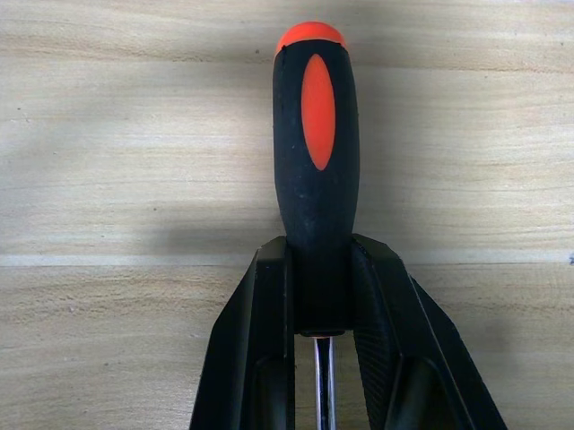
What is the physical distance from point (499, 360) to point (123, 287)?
0.378 feet

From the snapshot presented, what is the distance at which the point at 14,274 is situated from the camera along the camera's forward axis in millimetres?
105

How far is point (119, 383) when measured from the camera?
3.91 inches

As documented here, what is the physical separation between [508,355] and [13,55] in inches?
7.43

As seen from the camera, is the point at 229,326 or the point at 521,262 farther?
the point at 521,262

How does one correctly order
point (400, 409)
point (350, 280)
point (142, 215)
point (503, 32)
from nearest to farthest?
point (400, 409), point (350, 280), point (142, 215), point (503, 32)

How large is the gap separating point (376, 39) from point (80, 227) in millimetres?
120

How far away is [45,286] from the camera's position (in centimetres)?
10.4

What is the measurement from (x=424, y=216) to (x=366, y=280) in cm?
4.9

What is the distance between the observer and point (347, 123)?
91 mm

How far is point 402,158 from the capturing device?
118mm

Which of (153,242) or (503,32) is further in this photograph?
(503,32)

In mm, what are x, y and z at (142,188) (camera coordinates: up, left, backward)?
(9, 45, -110)

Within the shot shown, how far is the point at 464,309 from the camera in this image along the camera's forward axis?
0.11 metres

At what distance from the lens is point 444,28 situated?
0.13 metres

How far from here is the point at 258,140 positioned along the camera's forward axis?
0.376 feet

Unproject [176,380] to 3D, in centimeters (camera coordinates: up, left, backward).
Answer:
(-4.6, 3.1, -10.0)

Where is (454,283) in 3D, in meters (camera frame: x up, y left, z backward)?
(-0.021, -0.053, -0.110)

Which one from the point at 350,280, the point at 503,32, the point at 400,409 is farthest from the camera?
the point at 503,32

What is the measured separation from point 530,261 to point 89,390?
140 mm

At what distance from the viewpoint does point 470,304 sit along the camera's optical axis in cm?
10.9

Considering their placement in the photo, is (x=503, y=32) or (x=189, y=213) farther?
(x=503, y=32)

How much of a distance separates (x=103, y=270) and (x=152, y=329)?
0.02 m
